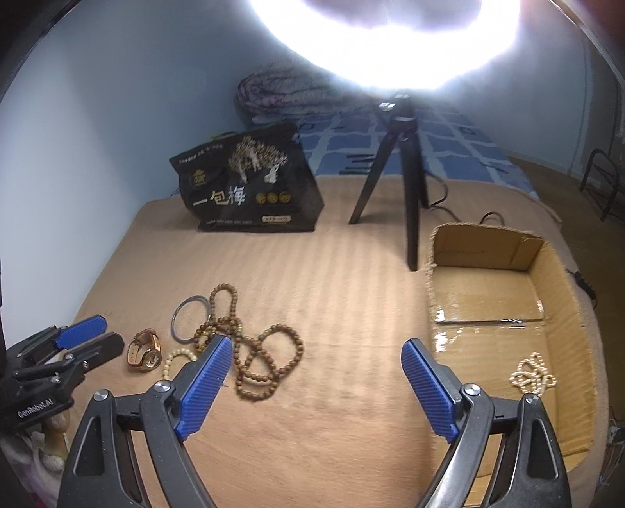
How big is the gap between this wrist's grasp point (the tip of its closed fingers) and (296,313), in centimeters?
14.2

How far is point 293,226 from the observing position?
0.355 metres

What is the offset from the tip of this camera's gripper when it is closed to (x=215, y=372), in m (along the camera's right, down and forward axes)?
(-0.043, 0.006, -0.040)

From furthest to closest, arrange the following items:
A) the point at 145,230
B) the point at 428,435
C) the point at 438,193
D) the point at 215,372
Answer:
the point at 145,230 > the point at 438,193 > the point at 428,435 > the point at 215,372

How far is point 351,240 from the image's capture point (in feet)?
1.082

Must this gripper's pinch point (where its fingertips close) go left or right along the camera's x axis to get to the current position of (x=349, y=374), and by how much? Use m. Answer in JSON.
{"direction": "right", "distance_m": 0.032}

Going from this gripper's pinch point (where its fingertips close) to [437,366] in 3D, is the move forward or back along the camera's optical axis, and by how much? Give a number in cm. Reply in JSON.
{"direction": "back", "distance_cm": 4.6}

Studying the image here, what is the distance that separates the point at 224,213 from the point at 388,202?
276 mm

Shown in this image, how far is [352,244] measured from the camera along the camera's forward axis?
326 millimetres

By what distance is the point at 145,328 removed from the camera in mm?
291

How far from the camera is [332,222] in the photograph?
362mm

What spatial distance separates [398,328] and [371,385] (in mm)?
67

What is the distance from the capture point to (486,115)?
946 mm

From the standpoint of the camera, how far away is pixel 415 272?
0.907 feet

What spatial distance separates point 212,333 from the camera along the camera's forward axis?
0.266 m

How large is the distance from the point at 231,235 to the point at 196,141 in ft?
1.901

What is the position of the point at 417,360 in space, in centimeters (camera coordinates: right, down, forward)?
(4.4, 3.7, 9.0)

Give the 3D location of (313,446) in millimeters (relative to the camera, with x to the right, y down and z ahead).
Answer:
(-1, 155, 172)

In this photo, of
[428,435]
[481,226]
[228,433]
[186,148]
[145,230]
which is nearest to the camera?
[428,435]

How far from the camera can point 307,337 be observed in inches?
9.73

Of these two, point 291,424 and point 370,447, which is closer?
point 370,447

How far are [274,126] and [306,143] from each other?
1.381 feet

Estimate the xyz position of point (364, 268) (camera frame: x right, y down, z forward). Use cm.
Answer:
(6.2, -0.4, 29.5)

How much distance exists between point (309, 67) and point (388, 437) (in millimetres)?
1083

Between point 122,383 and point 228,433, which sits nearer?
point 228,433

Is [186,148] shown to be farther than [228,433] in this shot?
Yes

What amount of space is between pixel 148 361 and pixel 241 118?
41.87 inches
